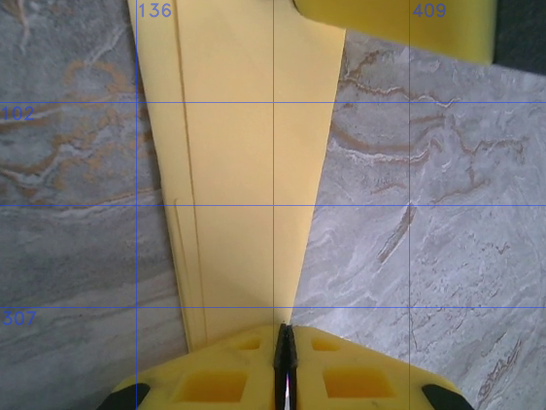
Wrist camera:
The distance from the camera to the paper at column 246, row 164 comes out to 8 cm.
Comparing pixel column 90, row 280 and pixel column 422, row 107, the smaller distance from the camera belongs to pixel column 90, row 280.
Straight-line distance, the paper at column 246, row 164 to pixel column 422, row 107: 7 cm.
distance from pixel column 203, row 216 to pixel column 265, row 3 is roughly 5 cm
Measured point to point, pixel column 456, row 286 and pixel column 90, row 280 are 14 cm apart.
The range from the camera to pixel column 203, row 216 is 8 cm.
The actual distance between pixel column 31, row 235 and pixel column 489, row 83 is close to 17 cm.
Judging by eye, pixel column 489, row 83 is 15 cm from the camera.
